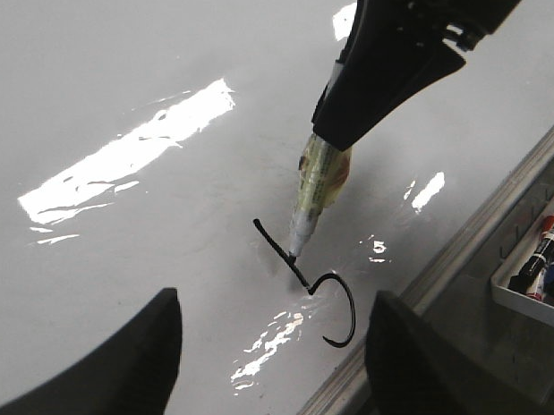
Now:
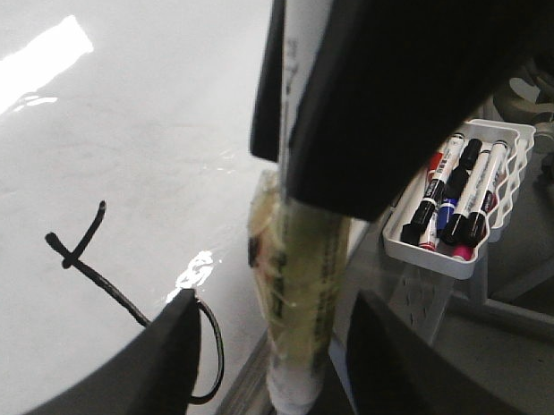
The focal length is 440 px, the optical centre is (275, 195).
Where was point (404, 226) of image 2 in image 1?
[513, 277]
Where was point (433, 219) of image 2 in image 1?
[542, 274]
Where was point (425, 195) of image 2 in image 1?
[536, 251]
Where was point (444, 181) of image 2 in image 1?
out of view
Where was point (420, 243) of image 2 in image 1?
[526, 293]
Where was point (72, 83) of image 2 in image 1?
[275, 130]
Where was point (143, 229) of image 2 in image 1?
hidden
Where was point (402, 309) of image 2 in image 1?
[507, 364]
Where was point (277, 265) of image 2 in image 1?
moved
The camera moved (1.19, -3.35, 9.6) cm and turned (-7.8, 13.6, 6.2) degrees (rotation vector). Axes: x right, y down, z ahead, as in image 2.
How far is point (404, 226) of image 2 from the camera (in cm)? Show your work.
Match in image 1: (513, 277)
Lens distortion: small
With the camera's turn undone = (513, 277) rotated by (7.8, -13.6, -6.2) degrees = (393, 193)
Disparity in y = 193 - 226 = -33 px
Pixels from centre = 193 - 195 = -2 px
Depth = (focal length × move down - pixels from centre × move ahead) / disparity = (440 × (-3.35) - (-2) × 9.6) / (-33) = (-1474 - (-19.2)) / (-33) = -1454.8 / (-33) = 44.1 cm
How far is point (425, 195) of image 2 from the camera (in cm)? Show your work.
Match in image 1: (536, 251)
Lens distortion: small
With the camera's turn undone = (536, 251) rotated by (7.8, -13.6, -6.2) degrees = (410, 168)
Disparity in y = 168 - 195 = -27 px
Pixels from centre = 168 - 195 = -27 px
Depth = (focal length × move down - pixels from centre × move ahead) / disparity = (440 × (-3.35) - (-27) × 9.6) / (-27) = (-1474 - (-259.2)) / (-27) = -1214.8 / (-27) = 45.0 cm
